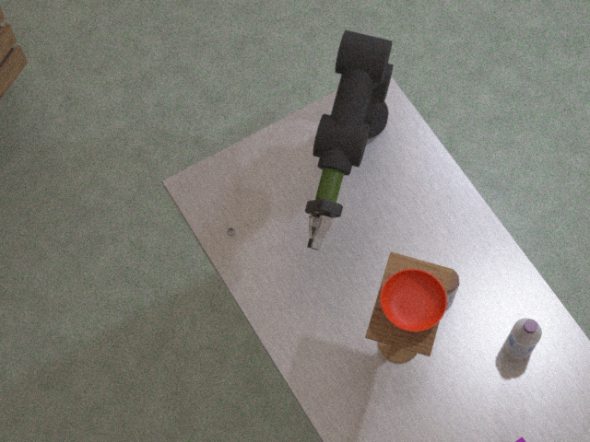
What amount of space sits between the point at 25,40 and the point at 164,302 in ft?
3.572

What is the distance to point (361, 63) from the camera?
2374 millimetres

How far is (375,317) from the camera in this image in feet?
7.563

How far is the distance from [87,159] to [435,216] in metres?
1.333

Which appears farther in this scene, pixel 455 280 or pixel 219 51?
pixel 219 51

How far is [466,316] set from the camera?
2.596 m

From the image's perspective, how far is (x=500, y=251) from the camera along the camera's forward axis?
266.5 centimetres

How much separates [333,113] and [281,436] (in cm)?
114.8

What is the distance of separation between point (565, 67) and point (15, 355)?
2024 millimetres

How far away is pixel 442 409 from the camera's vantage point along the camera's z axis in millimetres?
2502

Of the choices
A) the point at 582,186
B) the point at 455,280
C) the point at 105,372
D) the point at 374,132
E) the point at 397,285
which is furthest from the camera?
the point at 582,186

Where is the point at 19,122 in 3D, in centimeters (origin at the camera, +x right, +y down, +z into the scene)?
(-90.8, -32.4, 359.4)

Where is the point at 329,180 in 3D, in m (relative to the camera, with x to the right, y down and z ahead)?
(0.076, -0.090, 2.392)

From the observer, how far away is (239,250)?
8.753 feet

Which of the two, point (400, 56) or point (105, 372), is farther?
point (400, 56)

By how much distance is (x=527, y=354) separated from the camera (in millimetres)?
2532

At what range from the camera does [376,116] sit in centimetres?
277.7
